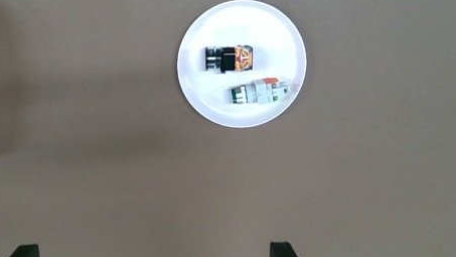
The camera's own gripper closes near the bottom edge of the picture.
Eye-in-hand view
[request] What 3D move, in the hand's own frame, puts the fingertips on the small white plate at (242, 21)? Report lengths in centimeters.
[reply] 10.3 cm right, 13.7 cm up and 41.3 cm forward
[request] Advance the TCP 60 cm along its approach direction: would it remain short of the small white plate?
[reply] no
